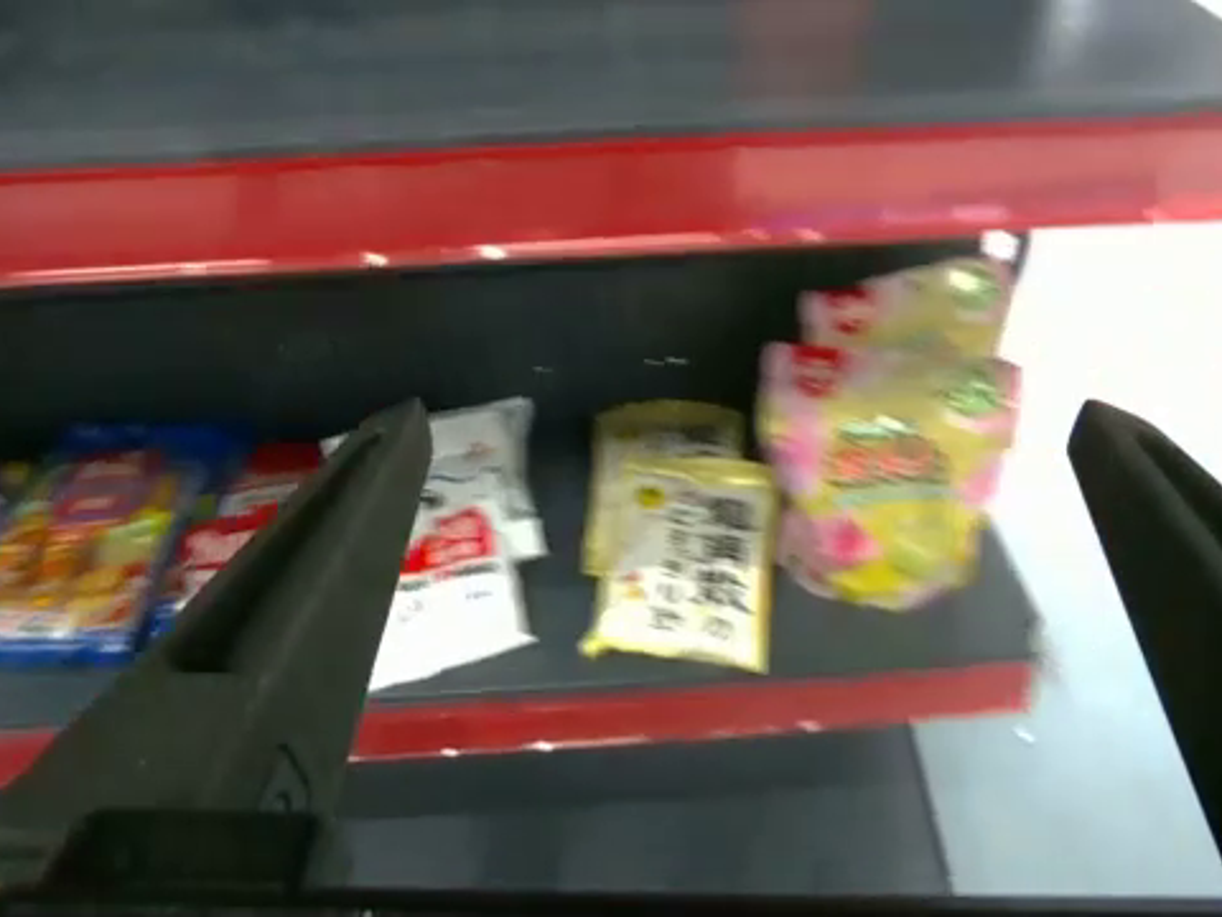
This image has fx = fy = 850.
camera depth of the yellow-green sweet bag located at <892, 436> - 58 cm
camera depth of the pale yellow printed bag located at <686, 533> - 69 cm
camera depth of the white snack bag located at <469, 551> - 66 cm
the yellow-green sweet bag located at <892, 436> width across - 15 cm
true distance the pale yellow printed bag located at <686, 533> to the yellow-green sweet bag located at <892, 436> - 19 cm
